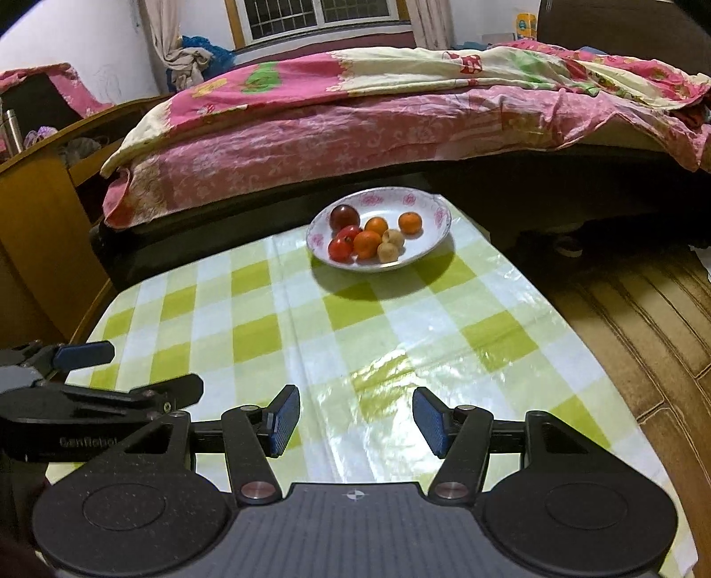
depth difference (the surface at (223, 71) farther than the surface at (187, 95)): 150.2 cm.
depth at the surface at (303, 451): 24.6 cm.
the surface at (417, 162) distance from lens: 46.1 cm.
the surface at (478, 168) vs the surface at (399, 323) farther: The surface at (478, 168).
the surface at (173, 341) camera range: 36.1 cm.
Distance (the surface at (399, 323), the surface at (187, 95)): 56.8 cm.
